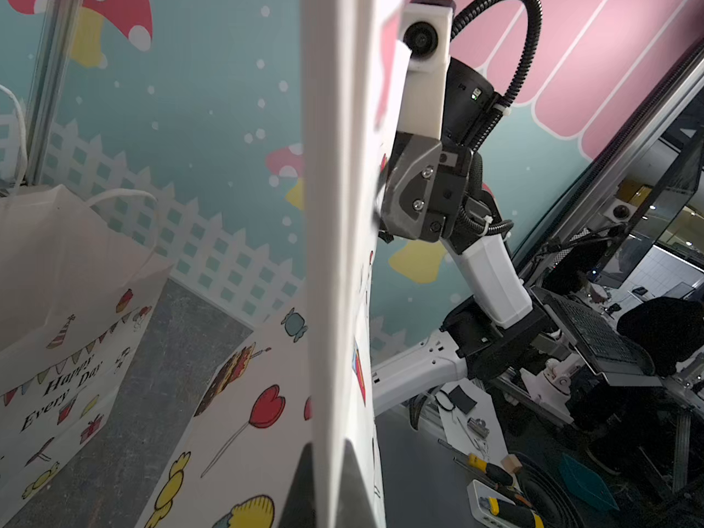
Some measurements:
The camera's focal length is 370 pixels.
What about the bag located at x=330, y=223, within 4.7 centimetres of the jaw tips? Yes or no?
no
